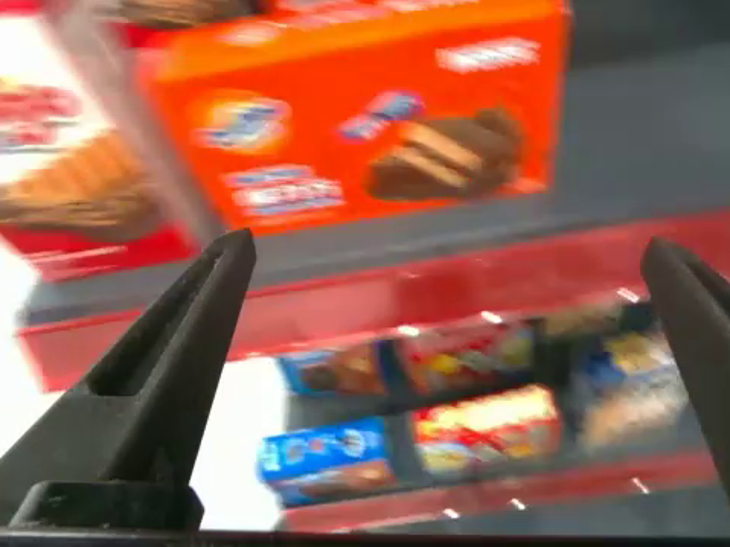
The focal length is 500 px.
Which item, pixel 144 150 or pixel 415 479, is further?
pixel 415 479

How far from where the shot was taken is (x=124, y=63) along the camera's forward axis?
237 mm

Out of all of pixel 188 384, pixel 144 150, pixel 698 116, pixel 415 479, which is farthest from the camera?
pixel 415 479

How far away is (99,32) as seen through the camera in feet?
0.743

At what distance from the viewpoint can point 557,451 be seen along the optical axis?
553mm

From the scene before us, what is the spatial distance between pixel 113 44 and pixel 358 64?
11.2 cm

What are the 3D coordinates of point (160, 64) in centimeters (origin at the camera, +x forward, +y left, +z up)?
(22.5, 8.7, 8.9)

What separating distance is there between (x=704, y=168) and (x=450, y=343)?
356 millimetres

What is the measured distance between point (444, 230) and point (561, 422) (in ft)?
1.319

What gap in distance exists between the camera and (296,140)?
240 millimetres

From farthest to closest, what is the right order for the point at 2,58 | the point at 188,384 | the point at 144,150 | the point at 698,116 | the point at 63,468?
the point at 698,116
the point at 144,150
the point at 2,58
the point at 188,384
the point at 63,468

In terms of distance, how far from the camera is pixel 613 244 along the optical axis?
0.246 meters

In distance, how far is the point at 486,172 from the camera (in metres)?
0.254

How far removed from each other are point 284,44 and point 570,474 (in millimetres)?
531

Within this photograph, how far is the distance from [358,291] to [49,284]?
17.8 cm

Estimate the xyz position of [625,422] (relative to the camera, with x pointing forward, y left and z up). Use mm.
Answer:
(511, -279, -160)

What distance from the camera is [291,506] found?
58.6 cm

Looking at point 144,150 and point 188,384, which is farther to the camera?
point 144,150

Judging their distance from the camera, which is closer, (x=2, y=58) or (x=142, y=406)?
(x=142, y=406)

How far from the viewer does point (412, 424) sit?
612 millimetres

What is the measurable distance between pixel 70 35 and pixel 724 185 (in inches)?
12.20

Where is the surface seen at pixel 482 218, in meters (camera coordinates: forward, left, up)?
(0.263, -0.063, 0.029)

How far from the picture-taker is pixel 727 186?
246 mm
